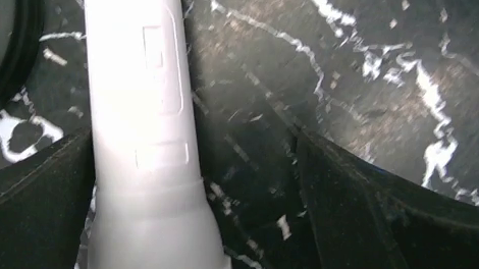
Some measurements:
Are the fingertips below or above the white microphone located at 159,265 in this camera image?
Above.
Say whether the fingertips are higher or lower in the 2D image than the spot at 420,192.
Higher.
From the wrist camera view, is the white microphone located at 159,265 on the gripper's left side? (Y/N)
Y.
